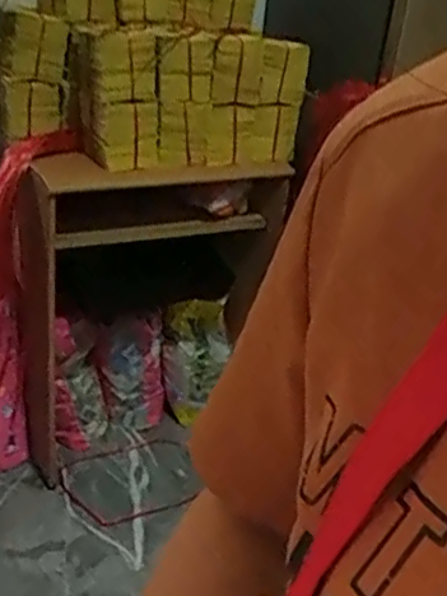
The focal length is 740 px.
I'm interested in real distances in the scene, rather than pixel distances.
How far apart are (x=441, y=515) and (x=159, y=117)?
157.7cm

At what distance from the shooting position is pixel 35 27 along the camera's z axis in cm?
177.6

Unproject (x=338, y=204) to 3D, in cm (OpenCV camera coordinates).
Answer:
(4.0, -3.2, 25.6)

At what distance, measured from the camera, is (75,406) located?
6.743ft

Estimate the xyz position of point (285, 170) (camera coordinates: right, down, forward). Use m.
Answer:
(0.161, -0.330, 1.905)

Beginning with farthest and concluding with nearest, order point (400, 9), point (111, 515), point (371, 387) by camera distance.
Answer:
1. point (111, 515)
2. point (400, 9)
3. point (371, 387)

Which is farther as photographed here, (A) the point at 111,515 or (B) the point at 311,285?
(A) the point at 111,515

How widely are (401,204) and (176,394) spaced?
206.7 cm

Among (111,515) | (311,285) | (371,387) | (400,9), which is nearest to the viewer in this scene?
(371,387)

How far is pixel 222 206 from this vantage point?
1839 millimetres

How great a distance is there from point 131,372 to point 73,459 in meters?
0.29

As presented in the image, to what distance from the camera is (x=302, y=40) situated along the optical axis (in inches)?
73.09

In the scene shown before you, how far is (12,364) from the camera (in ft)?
6.07

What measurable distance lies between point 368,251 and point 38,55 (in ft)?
5.57

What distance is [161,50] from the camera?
1.65 metres

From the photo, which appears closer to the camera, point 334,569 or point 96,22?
point 334,569

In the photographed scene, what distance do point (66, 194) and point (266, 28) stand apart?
902 millimetres

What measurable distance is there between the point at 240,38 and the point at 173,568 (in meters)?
1.55

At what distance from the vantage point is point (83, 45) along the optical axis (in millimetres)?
1818

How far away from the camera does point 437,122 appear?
22.8cm

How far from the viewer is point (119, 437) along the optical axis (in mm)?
2166

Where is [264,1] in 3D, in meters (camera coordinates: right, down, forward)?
(0.117, -0.848, 2.127)

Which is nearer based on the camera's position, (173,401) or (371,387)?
(371,387)
